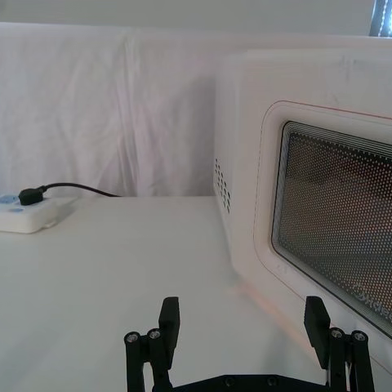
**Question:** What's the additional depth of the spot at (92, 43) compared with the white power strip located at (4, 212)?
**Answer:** 4.2 in

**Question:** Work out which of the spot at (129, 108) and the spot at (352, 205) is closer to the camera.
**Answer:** the spot at (352, 205)

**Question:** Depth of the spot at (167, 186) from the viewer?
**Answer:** 27.8 in

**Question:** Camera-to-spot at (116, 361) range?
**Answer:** 11.1 in

